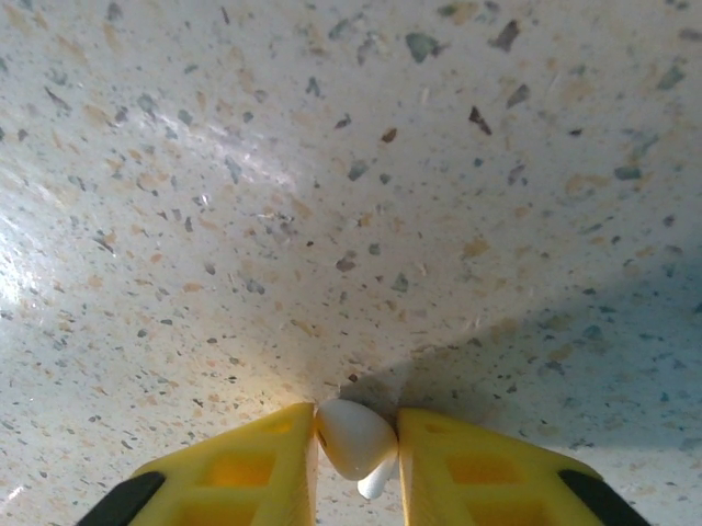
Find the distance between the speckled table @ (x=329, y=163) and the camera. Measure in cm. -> Roughly 6.3 cm.
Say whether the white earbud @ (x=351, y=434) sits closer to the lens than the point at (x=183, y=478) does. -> No.
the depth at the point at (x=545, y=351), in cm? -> Roughly 7.5 cm.
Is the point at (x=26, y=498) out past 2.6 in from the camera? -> Yes.
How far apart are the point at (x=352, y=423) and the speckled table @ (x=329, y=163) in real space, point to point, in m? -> Roughly 0.052 m.
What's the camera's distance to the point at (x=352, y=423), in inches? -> Roughly 3.4 in.
